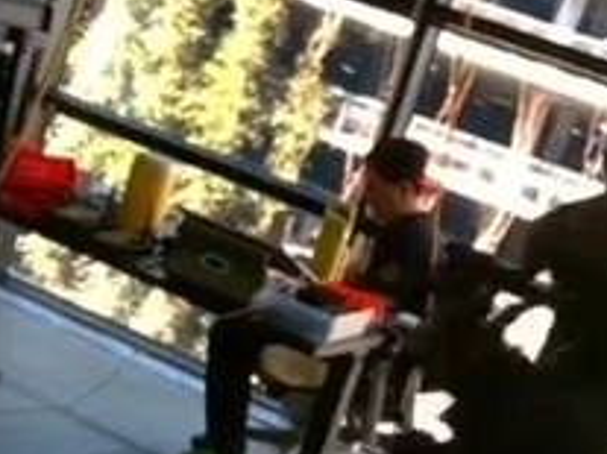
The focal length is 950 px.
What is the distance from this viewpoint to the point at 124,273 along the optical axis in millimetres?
2384

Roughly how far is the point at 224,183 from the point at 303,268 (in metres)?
1.599

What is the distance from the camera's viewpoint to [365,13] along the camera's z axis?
3.737m

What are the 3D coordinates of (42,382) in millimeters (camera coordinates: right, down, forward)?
(-938, 582, 3688)

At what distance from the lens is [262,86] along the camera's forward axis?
391.0cm

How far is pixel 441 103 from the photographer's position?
3623 millimetres

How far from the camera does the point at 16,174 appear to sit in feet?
8.312

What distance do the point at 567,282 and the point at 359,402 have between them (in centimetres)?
215.6

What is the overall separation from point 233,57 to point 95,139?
691 mm

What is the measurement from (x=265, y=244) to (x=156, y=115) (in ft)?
6.367

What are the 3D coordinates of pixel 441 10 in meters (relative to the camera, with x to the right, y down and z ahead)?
(0.522, -0.800, 3.605)

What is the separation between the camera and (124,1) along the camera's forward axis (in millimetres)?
4145

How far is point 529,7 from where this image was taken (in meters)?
3.473

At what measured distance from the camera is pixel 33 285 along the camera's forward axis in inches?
171.70

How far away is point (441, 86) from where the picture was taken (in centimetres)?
362.2

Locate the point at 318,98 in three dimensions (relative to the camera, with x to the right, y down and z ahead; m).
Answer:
(0.075, -0.491, 3.818)

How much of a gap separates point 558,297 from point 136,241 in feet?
6.764
